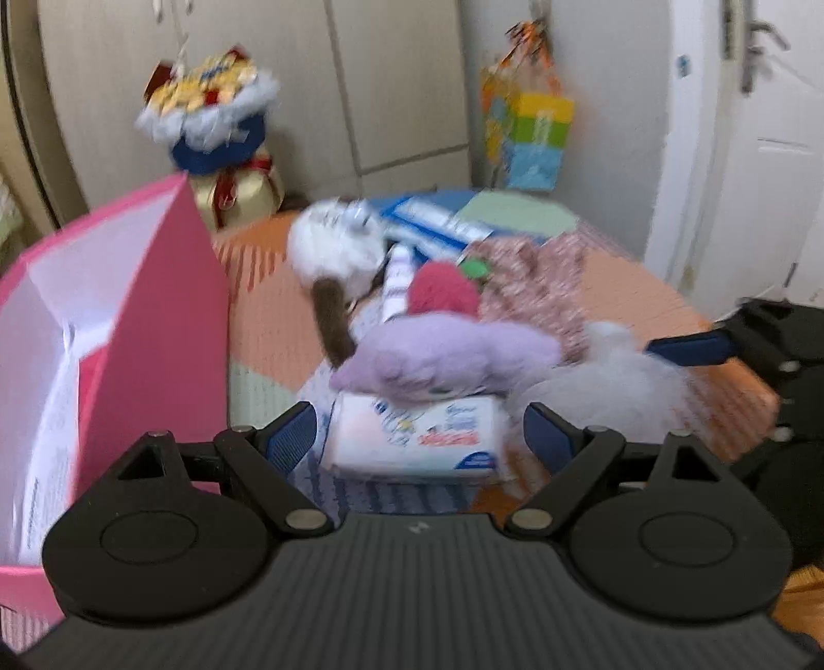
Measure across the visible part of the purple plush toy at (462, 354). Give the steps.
Real span ≈ 11.9 cm
Edges: (337, 369), (558, 343)
Span in the image = √((558 - 337)² + (369 - 343)²) = 223 px
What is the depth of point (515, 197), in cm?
43.3
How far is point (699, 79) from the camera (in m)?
0.390
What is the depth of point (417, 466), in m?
0.163
